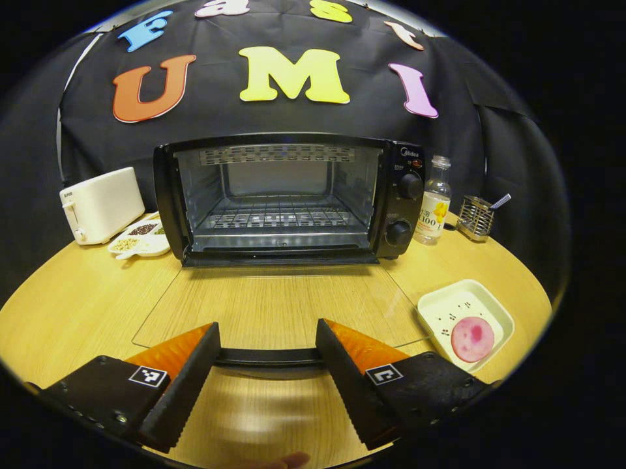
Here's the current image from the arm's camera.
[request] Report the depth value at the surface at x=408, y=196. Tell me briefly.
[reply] The distance between the lens and the surface at x=408, y=196 is 23.5cm.
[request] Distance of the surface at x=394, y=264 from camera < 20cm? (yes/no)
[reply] No.
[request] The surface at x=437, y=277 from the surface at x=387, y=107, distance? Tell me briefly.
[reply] The 3D distance between the surface at x=437, y=277 and the surface at x=387, y=107 comes to 61.0cm.
